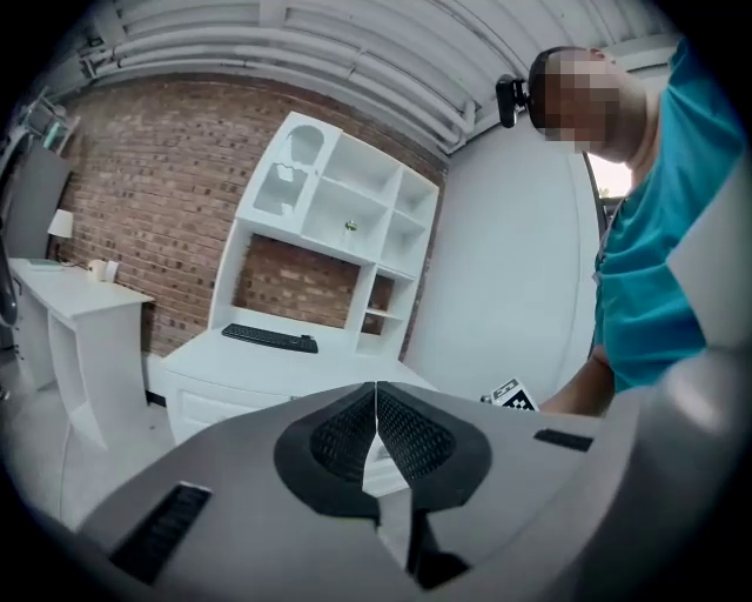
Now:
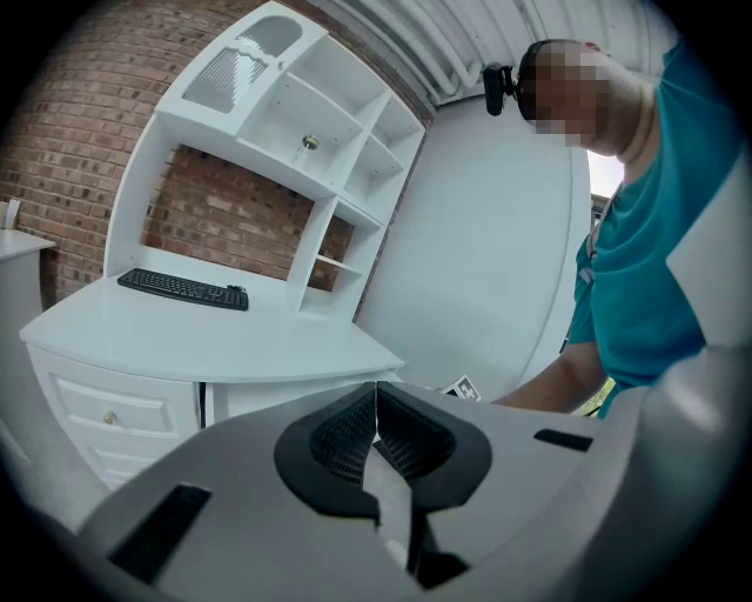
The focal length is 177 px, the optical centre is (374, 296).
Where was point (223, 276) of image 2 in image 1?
[297, 328]
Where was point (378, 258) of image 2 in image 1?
[418, 302]
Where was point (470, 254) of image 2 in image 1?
[495, 290]
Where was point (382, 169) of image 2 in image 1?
[409, 231]
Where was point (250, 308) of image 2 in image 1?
[319, 351]
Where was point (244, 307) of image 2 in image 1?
[315, 350]
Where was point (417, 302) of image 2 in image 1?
[455, 339]
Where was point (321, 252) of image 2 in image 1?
[369, 305]
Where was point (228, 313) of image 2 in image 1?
[303, 355]
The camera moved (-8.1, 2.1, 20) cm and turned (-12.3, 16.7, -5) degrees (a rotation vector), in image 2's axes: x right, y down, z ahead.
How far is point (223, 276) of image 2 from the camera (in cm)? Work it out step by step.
Same point in image 1: (297, 328)
Lens distortion: too large to triangulate
Estimated depth ≈ 62.1 cm
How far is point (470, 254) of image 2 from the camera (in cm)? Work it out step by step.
Same point in image 1: (495, 290)
Lens distortion: too large to triangulate
Estimated depth ≈ 83.4 cm
